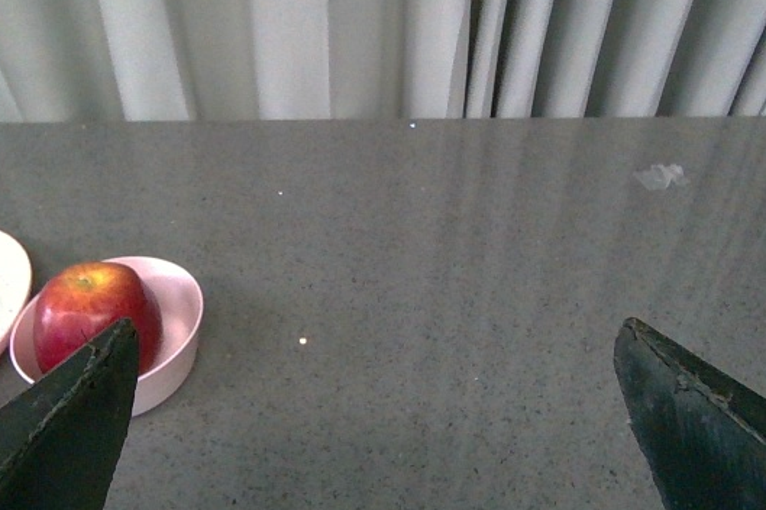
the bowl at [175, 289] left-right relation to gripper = Left
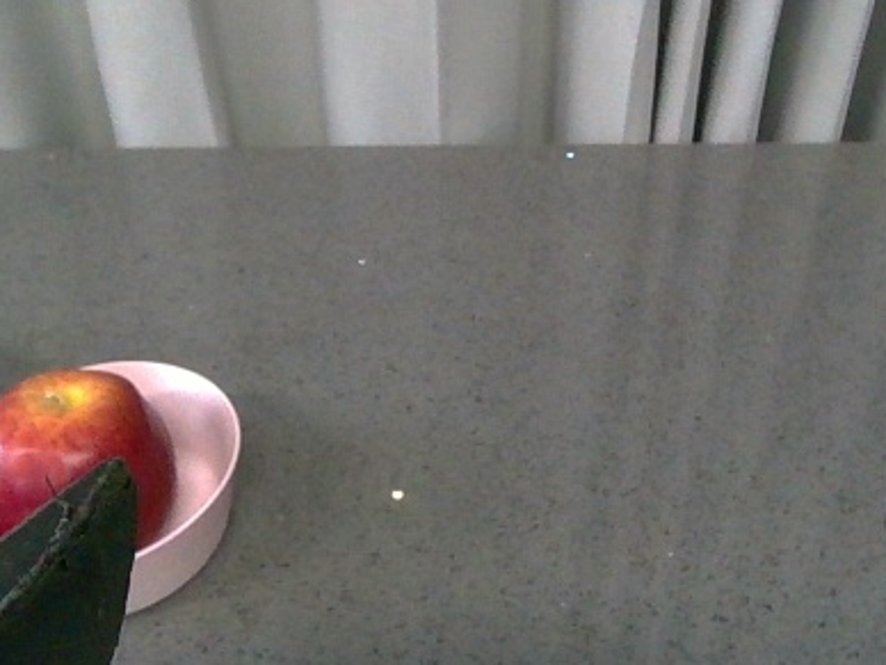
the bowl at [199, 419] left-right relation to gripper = Left
